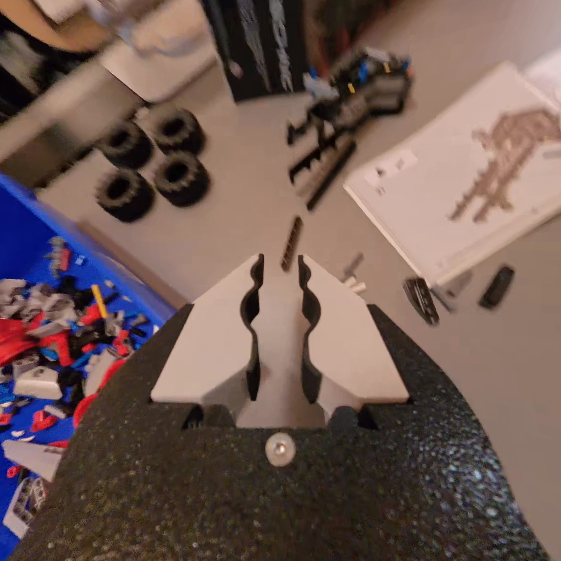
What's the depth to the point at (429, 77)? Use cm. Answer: I'd estimate 26.7 centimeters.
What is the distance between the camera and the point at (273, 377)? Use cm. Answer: About 20.0 centimeters from the camera.
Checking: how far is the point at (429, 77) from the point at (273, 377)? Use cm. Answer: Straight line: 35.4 centimeters.
